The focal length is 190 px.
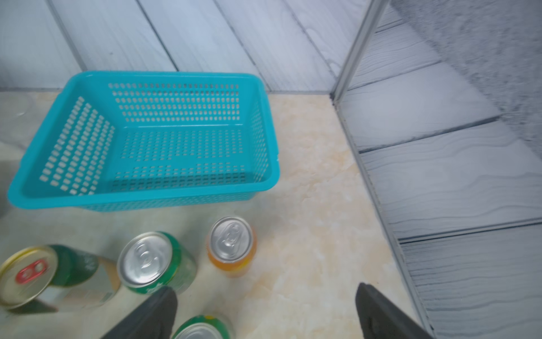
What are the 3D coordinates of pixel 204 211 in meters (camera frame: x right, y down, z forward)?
(-0.117, 0.054, 0.352)

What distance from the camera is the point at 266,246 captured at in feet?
1.100

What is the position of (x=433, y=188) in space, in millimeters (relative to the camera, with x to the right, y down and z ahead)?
(304, 14, 346)

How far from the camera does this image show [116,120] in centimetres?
40.2

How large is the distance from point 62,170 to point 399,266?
0.579 m

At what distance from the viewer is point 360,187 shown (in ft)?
1.375

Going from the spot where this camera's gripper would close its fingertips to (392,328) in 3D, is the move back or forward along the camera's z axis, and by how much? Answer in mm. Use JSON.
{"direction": "back", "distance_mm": 29}

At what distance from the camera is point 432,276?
34.1 cm

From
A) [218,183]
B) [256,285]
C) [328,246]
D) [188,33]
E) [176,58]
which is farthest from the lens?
[176,58]

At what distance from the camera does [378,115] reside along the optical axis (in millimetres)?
456

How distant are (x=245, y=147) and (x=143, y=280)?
0.296 meters

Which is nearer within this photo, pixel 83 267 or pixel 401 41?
pixel 83 267

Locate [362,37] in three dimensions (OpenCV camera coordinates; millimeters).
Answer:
(214, -301, 427)

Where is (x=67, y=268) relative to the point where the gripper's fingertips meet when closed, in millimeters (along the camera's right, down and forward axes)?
(-212, 35, 104)

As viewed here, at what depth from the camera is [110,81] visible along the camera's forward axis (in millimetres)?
356

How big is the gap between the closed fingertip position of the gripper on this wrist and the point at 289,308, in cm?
24.4

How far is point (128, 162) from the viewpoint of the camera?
15.08 inches

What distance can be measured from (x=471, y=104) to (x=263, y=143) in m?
0.332

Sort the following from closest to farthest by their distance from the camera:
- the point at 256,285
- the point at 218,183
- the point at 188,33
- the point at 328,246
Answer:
the point at 256,285, the point at 328,246, the point at 218,183, the point at 188,33

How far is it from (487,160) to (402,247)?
0.659ft

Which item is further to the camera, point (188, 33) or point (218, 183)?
point (188, 33)

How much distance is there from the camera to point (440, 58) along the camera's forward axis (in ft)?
1.083

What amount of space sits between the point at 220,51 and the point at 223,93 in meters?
0.125

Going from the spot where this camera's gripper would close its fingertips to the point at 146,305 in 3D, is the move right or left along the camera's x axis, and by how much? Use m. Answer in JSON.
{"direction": "left", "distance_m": 0.049}

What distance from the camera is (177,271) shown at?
0.726 feet

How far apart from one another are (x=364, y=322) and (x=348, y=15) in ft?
1.763

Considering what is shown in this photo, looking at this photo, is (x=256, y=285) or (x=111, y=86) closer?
(x=256, y=285)
